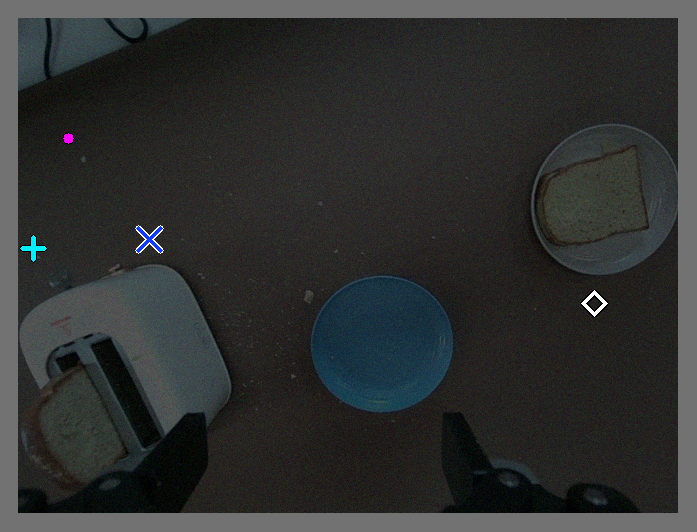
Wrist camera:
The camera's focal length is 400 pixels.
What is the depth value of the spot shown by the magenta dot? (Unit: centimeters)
It's about 53.9 cm away.
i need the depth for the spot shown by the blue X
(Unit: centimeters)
55.8 cm.
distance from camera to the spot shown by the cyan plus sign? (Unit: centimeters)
Somewhere near 56.0 cm.
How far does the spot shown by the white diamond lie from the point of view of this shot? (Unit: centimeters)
56.7 cm, roughly.
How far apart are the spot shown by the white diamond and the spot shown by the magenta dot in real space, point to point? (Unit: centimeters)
About 76.9 cm, straight-line.
